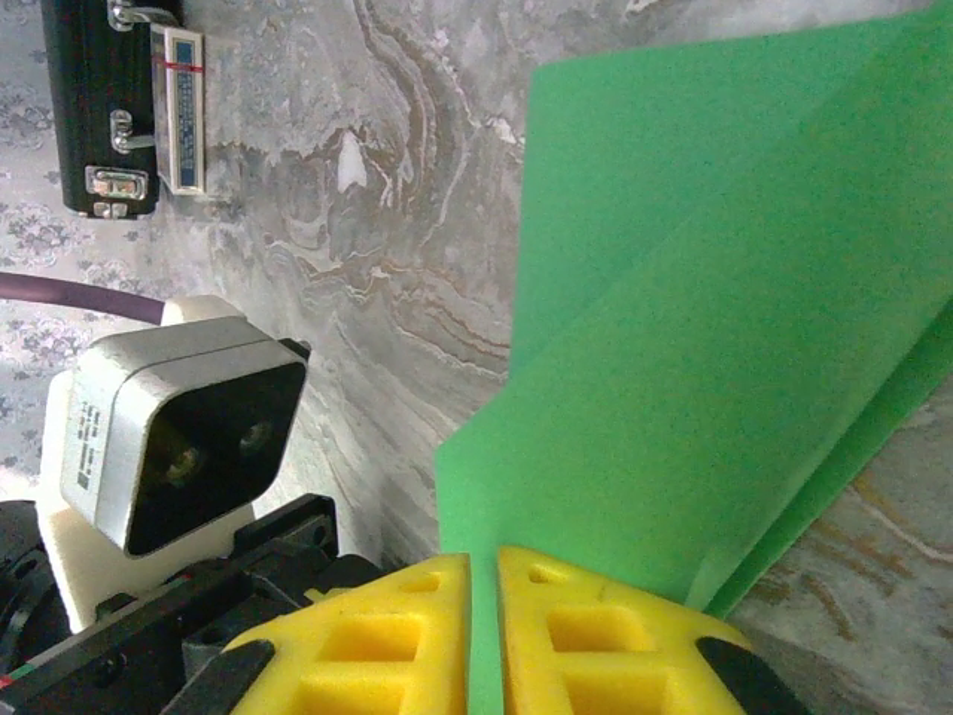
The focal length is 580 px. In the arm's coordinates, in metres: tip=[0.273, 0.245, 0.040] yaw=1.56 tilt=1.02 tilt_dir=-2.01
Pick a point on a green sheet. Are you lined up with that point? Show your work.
Green sheet: at (733, 321)
Where the gripper would land, going straight down: (597, 541)
Gap right in the picture ~ 0.037 m
Gap up in the picture ~ 0.041 m
Picture right, in the arm's axes = (cos(yaw), sin(yaw)) = (cos(1.56), sin(1.56)) = (0.011, 1.000)
Picture up, in the arm's axes = (-sin(yaw), cos(yaw)) = (-1.000, 0.011)
Move = gap right * picture right + gap up * picture up = 0.037 * (0.011, 1.000) + 0.041 * (-1.000, 0.011) = (-0.041, 0.037) m
Goal = tip + move = (0.273, 0.245) + (-0.041, 0.037) = (0.232, 0.282) m
Length of the move = sqrt((-0.041)**2 + 0.037**2) = 0.055 m
Lined up (within 0.02 m)? 0.055 >= 0.02, so no
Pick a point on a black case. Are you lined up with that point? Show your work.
Black case: at (100, 66)
Where the gripper would land, going straight down: (597, 541)
Gap right in the picture ~ -0.373 m
Gap up in the picture ~ 0.205 m
Picture right, in the arm's axes = (cos(yaw), sin(yaw)) = (cos(1.56), sin(1.56)) = (0.011, 1.000)
Picture up, in the arm's axes = (-sin(yaw), cos(yaw)) = (-1.000, 0.011)
Move = gap right * picture right + gap up * picture up = -0.373 * (0.011, 1.000) + 0.205 * (-1.000, 0.011) = (-0.209, -0.371) m
Goal = tip + move = (0.273, 0.245) + (-0.209, -0.371) = (0.064, -0.126) m
Length of the move = sqrt((-0.209)**2 + (-0.371)**2) = 0.426 m
Lined up (within 0.02 m)? 0.426 >= 0.02, so no
